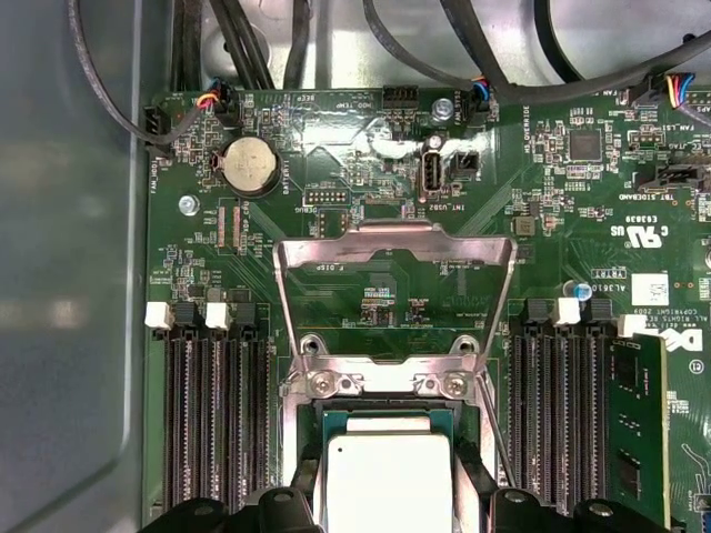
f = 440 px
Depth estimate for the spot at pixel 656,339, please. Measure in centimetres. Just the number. 12.7
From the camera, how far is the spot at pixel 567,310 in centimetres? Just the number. 14.0
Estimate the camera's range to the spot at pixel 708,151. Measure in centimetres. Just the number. 15.8
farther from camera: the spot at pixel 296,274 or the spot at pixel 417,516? spot at pixel 296,274
